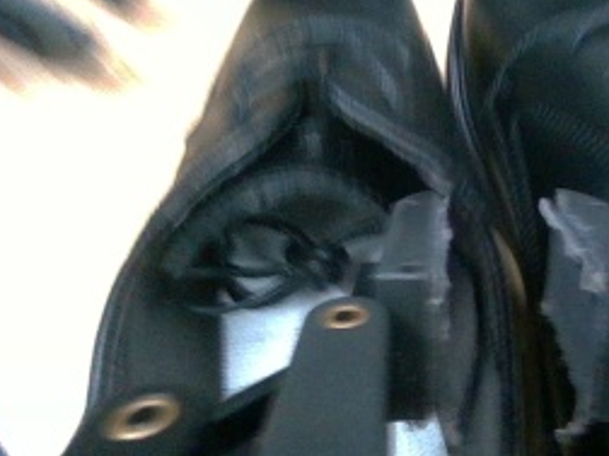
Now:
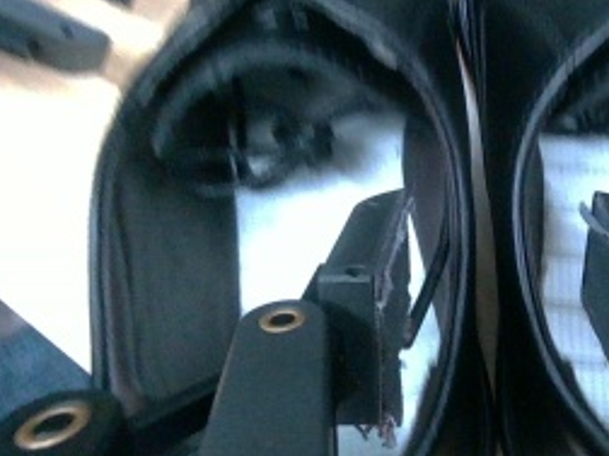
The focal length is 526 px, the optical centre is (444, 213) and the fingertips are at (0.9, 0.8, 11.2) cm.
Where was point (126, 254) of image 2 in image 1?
[126, 359]
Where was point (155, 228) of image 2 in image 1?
[152, 341]
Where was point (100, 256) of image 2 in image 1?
[107, 354]
